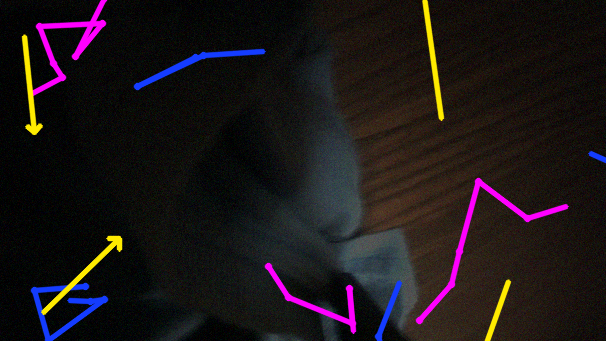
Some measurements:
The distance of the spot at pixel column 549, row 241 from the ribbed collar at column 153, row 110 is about two hundred ten millimetres.
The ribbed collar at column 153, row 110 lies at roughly sixty-two millimetres from the camera.
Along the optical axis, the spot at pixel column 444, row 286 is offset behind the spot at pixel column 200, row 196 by eighty-two millimetres.
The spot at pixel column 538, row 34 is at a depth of one hundred eleven millimetres.
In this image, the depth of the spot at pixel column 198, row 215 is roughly seventy-three millimetres.
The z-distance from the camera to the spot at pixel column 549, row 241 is one hundred seventy-eight millimetres.
